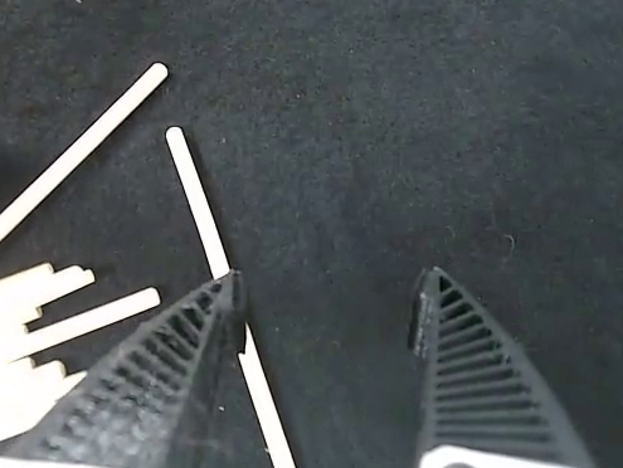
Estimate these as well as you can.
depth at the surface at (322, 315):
0.181 m
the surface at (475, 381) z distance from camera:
0.099 m
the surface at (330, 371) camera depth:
0.178 m
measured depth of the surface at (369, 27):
0.204 m
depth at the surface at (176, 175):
0.194 m
